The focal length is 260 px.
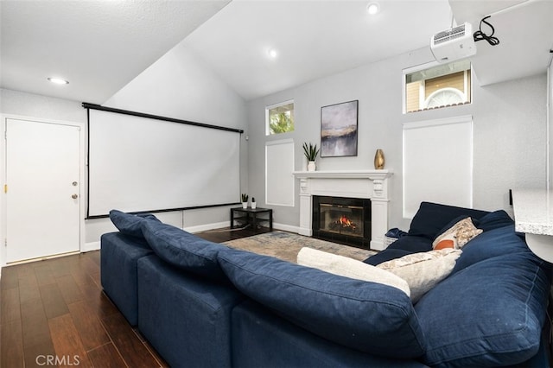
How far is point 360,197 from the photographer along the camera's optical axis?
173 inches

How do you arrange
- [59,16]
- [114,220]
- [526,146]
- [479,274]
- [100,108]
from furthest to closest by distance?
[100,108], [526,146], [114,220], [59,16], [479,274]

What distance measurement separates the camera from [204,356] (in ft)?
4.00

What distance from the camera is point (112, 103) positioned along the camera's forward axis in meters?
4.38

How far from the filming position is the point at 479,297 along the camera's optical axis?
0.75 metres

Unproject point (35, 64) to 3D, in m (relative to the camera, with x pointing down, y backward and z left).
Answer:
(-1.27, -2.72, 2.55)

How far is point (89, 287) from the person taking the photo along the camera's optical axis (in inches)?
109

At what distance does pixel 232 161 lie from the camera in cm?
625

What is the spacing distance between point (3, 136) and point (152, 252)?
10.9 ft

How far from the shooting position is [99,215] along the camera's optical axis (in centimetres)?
425

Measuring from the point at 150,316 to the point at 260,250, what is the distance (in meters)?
2.44

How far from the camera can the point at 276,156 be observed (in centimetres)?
588

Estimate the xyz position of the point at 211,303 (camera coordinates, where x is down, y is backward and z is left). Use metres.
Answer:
(0.55, -1.18, 0.30)

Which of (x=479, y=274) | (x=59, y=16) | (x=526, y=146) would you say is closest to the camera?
(x=479, y=274)

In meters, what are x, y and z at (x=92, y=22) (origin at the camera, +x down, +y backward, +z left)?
(-1.26, -2.00, 1.44)

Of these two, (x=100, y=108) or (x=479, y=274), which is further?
(x=100, y=108)

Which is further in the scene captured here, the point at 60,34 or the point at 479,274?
the point at 60,34

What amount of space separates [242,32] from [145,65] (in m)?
2.35

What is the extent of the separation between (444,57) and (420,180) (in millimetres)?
2317

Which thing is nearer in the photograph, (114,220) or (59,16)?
(59,16)

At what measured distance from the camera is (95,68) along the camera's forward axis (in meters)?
2.83

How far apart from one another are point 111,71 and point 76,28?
2.85 feet

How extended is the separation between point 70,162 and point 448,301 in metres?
4.90
